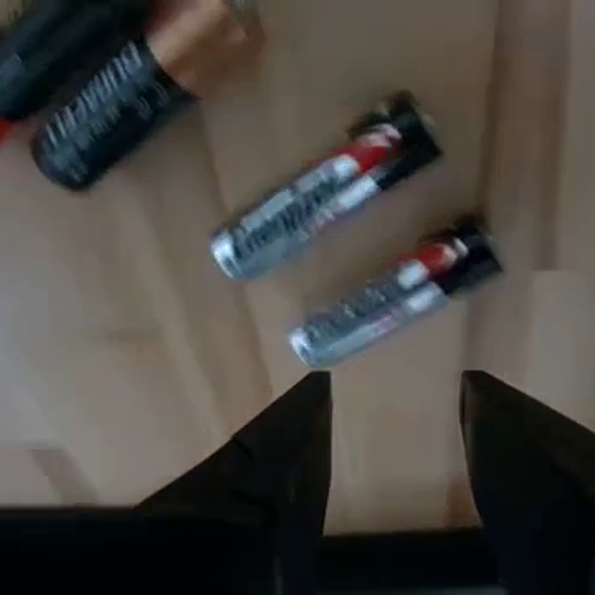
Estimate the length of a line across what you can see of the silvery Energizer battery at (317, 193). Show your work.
Real span ~ 5.4 cm
Edges: (218, 263), (426, 119)
Span in pixels = sqrt((426 - 218)**2 + (263 - 119)**2) = 253 px
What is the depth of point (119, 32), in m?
0.092
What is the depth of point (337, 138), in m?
0.110
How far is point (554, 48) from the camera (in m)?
0.097
